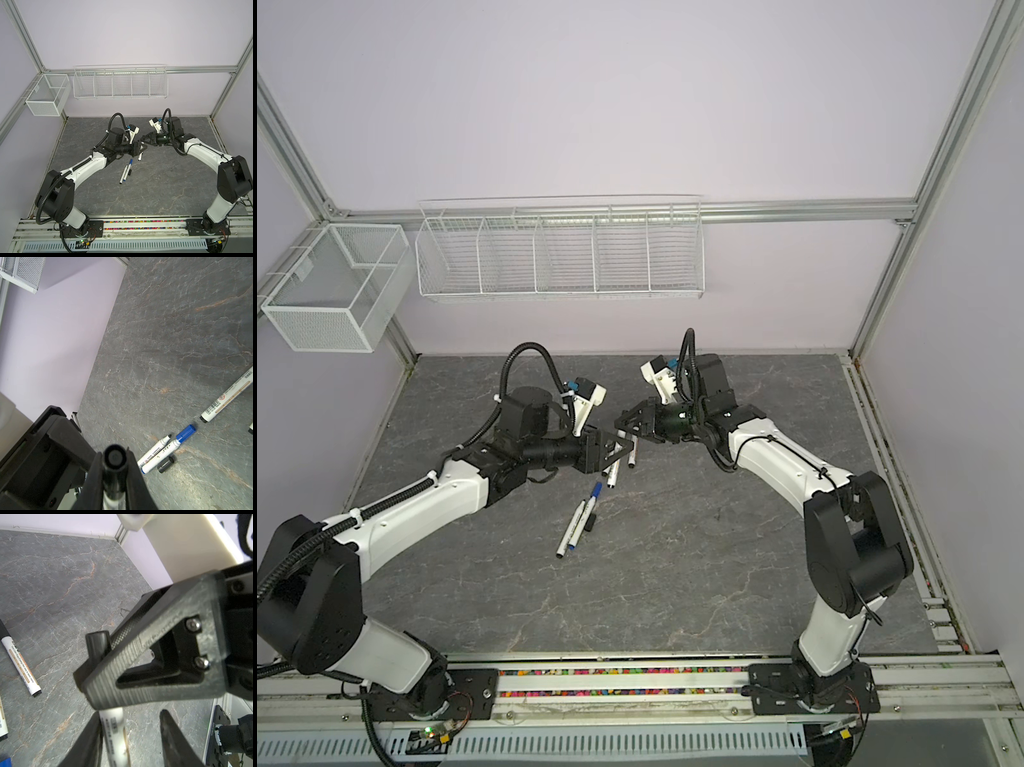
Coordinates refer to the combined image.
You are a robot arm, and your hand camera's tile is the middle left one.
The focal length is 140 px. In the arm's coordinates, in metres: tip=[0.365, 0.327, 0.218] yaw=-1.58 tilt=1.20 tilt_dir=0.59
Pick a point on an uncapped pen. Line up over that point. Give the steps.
Uncapped pen: at (154, 449)
Going straight down, the gripper lands at: (230, 450)
Error right in the image ≈ -0.127 m
Error up in the image ≈ 0.001 m
Image right, in the arm's axes = (cos(yaw), sin(yaw)) = (cos(-1.58), sin(-1.58)) = (-0.009, -1.000)
Image up, in the arm's axes = (-sin(yaw), cos(yaw)) = (1.000, -0.009)
Move = error right × image right + error up × image up = -0.127 × (-0.009, -1.000) + 0.001 × (1.000, -0.009) = (0.002, 0.127) m
Goal = tip + move = (0.365, 0.327) + (0.002, 0.127) = (0.367, 0.454) m
Length of the move = √(0.002² + 0.127²) = 0.127 m
Already lined up (within 0.02 m)? 0.127 ≥ 0.02, so no
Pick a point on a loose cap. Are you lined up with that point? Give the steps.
Loose cap: at (165, 463)
Going straight down, the gripper lands at: (230, 450)
Error right in the image ≈ -0.104 m
Error up in the image ≈ -0.022 m
Image right, in the arm's axes = (cos(yaw), sin(yaw)) = (cos(-1.58), sin(-1.58)) = (-0.009, -1.000)
Image up, in the arm's axes = (-sin(yaw), cos(yaw)) = (1.000, -0.009)
Move = error right × image right + error up × image up = -0.104 × (-0.009, -1.000) + (-0.022) × (1.000, -0.009) = (-0.021, 0.104) m
Goal = tip + move = (0.365, 0.327) + (-0.021, 0.104) = (0.344, 0.431) m
Length of the move = √((-0.021)² + 0.104²) = 0.106 m
Lined up (within 0.02 m)? 0.106 ≥ 0.02, so no
